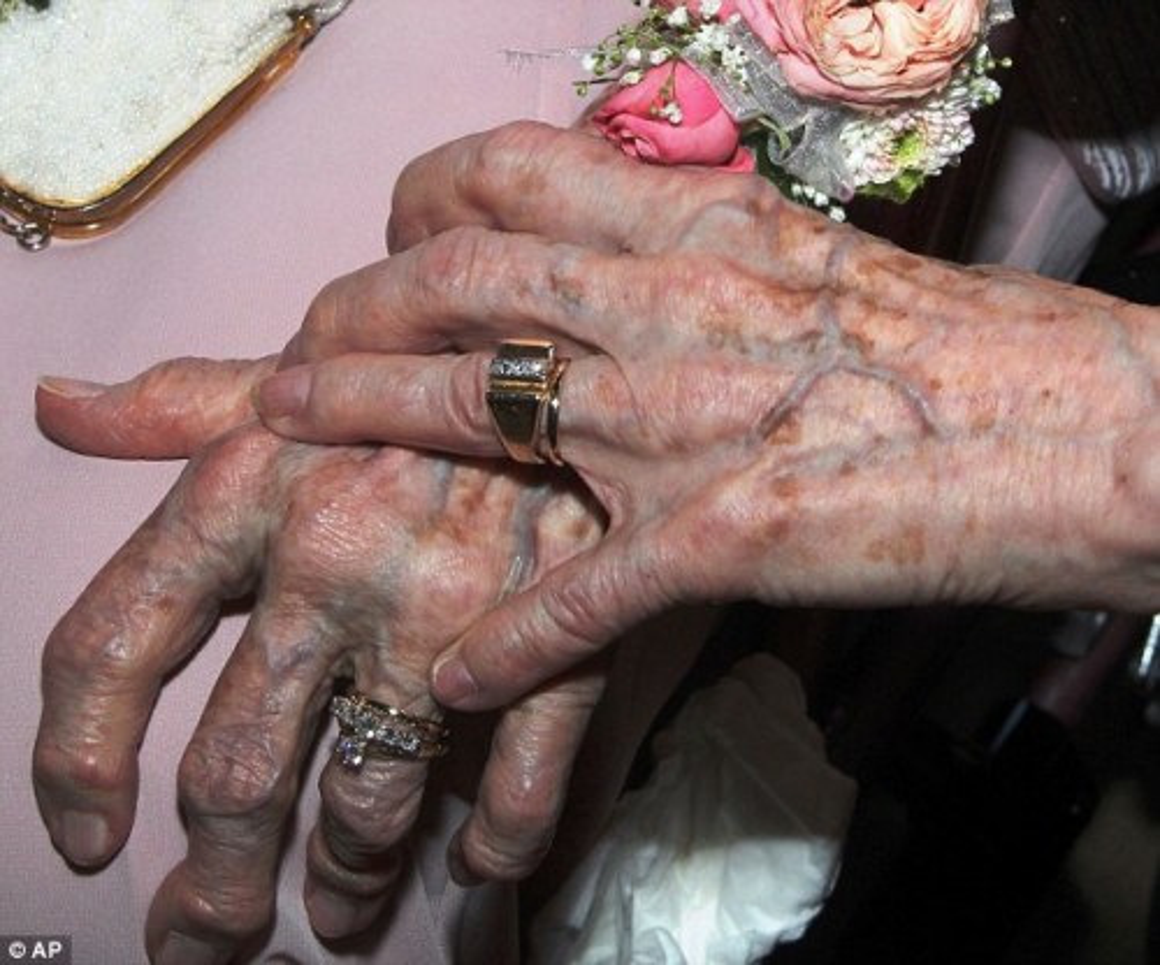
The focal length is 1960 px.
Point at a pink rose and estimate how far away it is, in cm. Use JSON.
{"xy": [667, 135], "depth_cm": 35.8}
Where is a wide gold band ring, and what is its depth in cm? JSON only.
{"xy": [527, 400], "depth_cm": 34.0}
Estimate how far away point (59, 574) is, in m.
0.361
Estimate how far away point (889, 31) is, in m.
0.352
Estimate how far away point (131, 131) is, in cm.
39.9
